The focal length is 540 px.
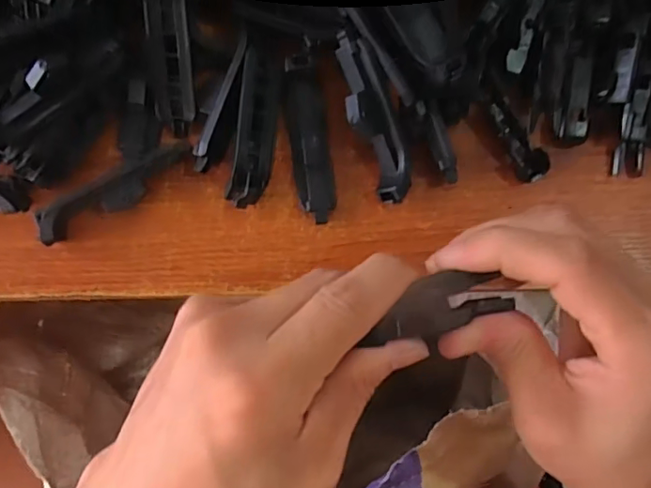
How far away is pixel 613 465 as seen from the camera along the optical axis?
0.171 m

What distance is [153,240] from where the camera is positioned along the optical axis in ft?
0.827

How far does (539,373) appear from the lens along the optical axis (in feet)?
0.585

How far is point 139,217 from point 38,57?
0.078 meters

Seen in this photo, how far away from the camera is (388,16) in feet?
0.772

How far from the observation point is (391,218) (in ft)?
0.842

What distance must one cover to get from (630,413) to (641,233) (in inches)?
5.17

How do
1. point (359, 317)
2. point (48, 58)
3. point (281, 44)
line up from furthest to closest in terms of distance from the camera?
point (281, 44) → point (48, 58) → point (359, 317)

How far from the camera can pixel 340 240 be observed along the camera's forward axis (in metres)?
0.255

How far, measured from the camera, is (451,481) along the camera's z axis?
0.303 metres

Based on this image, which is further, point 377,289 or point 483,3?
point 483,3

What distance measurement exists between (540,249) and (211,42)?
17.3 centimetres

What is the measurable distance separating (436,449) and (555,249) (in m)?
0.170

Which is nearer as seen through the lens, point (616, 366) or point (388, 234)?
point (616, 366)

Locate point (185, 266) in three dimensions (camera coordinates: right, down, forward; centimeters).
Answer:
(-6.5, 1.1, 25.2)

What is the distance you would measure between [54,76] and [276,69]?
94mm

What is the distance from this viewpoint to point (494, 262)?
0.167 meters

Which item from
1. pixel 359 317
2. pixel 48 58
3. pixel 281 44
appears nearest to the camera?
pixel 359 317

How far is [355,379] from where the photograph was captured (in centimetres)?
17.1

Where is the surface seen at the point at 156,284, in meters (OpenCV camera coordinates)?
(-0.078, 0.019, 0.251)

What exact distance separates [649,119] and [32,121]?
27.7cm

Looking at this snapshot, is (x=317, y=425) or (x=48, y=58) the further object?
(x=48, y=58)

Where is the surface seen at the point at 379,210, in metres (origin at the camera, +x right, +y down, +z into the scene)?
(0.025, -0.016, 0.257)
